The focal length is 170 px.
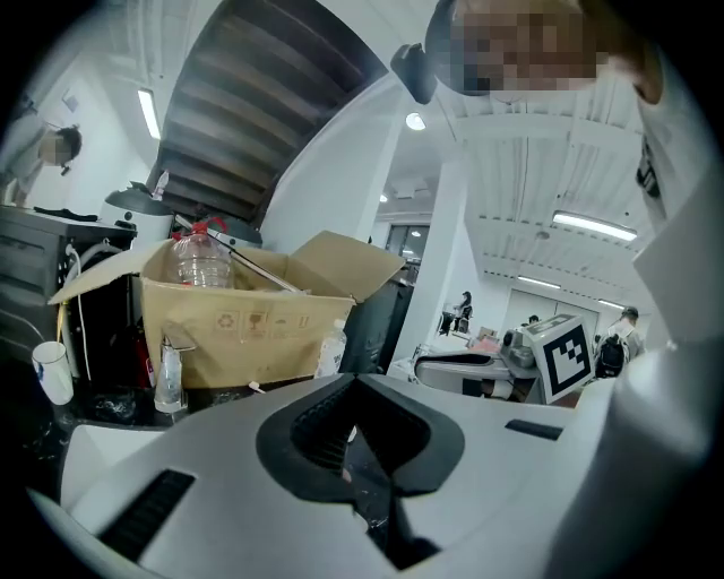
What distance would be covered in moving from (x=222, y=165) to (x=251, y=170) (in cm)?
29.7

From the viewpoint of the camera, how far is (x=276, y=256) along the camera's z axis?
2.735 ft

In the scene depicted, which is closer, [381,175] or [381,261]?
[381,261]

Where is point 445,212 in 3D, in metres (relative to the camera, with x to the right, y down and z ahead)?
(0.775, -0.704, 1.377)

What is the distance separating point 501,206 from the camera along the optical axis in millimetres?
2008

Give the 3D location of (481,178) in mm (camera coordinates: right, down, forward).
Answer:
(1552, -1426, 1674)

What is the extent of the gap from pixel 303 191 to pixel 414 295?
1.333 metres

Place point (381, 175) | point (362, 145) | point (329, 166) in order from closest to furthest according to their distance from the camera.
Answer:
point (381, 175), point (362, 145), point (329, 166)

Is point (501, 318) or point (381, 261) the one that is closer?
point (381, 261)

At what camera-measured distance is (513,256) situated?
327.6 centimetres

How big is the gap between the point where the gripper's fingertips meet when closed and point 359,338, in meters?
1.025

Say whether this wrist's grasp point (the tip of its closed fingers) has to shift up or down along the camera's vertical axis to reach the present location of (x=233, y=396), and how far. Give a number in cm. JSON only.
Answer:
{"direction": "down", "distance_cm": 20.2}

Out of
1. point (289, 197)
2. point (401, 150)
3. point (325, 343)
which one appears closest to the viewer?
point (325, 343)

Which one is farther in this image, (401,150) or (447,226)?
(401,150)

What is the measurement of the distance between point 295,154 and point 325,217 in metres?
0.925

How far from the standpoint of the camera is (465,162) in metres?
1.311

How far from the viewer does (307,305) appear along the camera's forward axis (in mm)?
411

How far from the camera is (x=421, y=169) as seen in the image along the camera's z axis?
2.337 metres

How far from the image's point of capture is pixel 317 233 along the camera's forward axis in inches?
41.18

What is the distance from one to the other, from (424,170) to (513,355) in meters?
3.110

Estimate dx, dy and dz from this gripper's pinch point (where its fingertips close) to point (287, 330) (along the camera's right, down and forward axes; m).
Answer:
(-0.186, 0.049, 0.287)

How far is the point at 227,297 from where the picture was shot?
0.929 ft

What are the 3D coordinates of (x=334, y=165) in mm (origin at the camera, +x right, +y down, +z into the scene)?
(-188, -915, 1090)

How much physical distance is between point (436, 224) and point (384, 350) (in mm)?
1243

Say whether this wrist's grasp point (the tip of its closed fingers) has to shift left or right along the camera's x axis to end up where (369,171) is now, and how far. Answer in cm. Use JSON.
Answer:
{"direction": "right", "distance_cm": 4.5}

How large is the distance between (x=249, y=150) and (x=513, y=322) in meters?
6.917

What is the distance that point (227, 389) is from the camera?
12.64 inches
